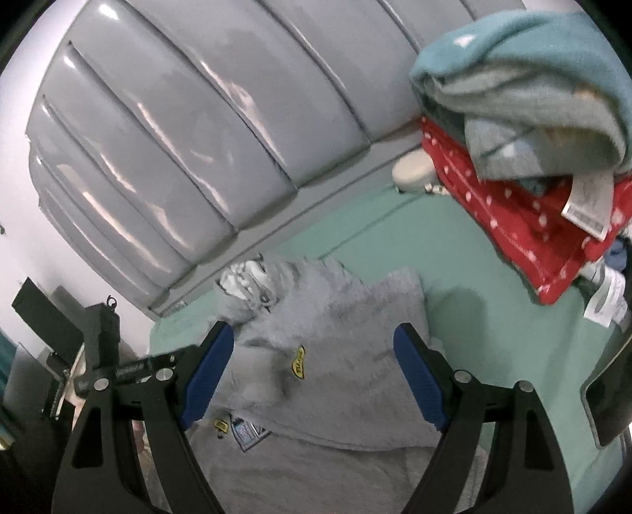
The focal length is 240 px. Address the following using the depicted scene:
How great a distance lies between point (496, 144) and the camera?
0.606 feet

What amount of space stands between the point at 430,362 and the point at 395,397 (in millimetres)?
181

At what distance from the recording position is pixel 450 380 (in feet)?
0.216

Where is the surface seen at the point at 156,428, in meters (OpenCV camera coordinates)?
(-0.044, 0.046, 0.044)

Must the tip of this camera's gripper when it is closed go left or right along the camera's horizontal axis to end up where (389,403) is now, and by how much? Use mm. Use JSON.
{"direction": "right", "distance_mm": 79}

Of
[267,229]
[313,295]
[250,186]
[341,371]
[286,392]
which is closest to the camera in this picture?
[341,371]

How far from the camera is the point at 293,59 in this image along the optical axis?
0.985 feet

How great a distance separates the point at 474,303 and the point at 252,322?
0.397 metres

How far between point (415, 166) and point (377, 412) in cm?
39.3

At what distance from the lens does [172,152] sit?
15.93 inches

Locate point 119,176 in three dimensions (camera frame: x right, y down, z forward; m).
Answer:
(-0.477, -0.212, 0.417)

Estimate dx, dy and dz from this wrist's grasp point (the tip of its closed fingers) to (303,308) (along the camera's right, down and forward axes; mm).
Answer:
(-18, 40, 270)

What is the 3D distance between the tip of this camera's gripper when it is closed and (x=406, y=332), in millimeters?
52

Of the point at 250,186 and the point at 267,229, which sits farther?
the point at 267,229

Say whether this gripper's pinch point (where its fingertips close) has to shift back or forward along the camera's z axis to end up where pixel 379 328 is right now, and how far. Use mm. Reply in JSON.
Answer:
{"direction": "forward", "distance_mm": 142}

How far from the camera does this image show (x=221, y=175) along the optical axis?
449mm

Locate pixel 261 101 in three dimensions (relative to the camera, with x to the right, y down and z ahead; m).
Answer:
(-0.094, -0.288, 0.352)

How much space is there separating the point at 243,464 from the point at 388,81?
0.668m

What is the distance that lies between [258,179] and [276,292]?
230 mm

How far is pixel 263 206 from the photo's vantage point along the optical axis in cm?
50.2

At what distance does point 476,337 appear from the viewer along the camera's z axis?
209 mm

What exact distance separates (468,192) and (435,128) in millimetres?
144

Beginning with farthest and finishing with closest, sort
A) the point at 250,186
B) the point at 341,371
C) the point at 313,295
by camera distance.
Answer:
the point at 250,186 → the point at 313,295 → the point at 341,371

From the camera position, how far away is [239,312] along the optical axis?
1.548ft

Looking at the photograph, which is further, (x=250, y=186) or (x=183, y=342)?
(x=183, y=342)

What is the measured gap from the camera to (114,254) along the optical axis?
22.43 inches

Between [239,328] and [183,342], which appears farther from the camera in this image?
[183,342]
